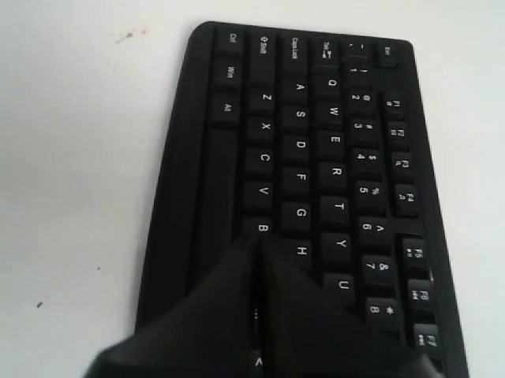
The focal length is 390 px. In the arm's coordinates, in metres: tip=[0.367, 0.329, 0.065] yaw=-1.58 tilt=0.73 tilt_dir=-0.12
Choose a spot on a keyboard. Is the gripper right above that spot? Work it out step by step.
Keyboard: at (297, 139)
Where the gripper would land: (235, 297)
Offset right in the picture ≈ 0.029 m
Offset up in the picture ≈ 0.080 m
Picture right, in the arm's axes = (cos(yaw), sin(yaw)) = (cos(-1.58), sin(-1.58)) = (-0.009, -1.000)
Picture up, in the arm's axes = (-sin(yaw), cos(yaw)) = (1.000, -0.009)
Move = offset right * picture right + offset up * picture up = 0.029 * (-0.009, -1.000) + 0.080 * (1.000, -0.009) = (0.080, -0.030) m
New position = tip + move = (0.367, 0.329) + (0.080, -0.030) = (0.447, 0.299) m
Length of the move = sqrt(0.080^2 + (-0.030)^2) = 0.085 m
Lined up (within 0.02 m)? 0.085 >= 0.02, so no
